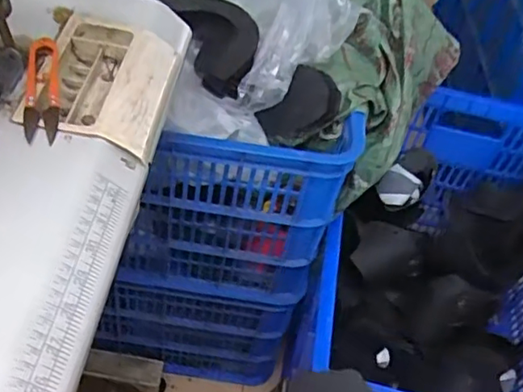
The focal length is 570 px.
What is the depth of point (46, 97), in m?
0.448
